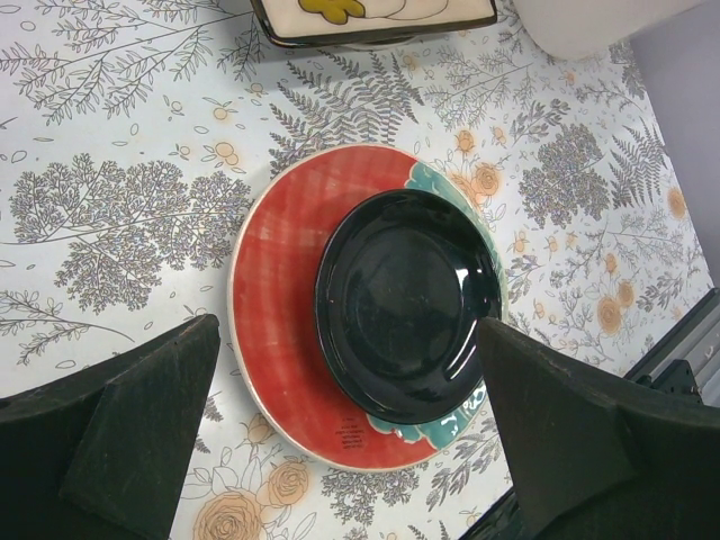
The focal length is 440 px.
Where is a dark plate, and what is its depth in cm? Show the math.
Pixel: (406, 284)
Opposite edges: (373, 414), (438, 196)
Size in the image = sqrt((438 - 373)^2 + (414 - 196)^2) = 227 px
Actual size: about 14.5 cm
Depth = focal length * actual size / size in the image = 440 * 14.5 / 227 = 28.1 cm
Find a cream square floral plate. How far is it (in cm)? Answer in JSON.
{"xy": [294, 23], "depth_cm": 26.4}
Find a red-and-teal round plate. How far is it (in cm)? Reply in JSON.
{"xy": [290, 222], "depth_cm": 27.8}
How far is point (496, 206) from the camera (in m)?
0.394
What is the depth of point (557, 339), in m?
0.411
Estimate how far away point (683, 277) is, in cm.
53.7
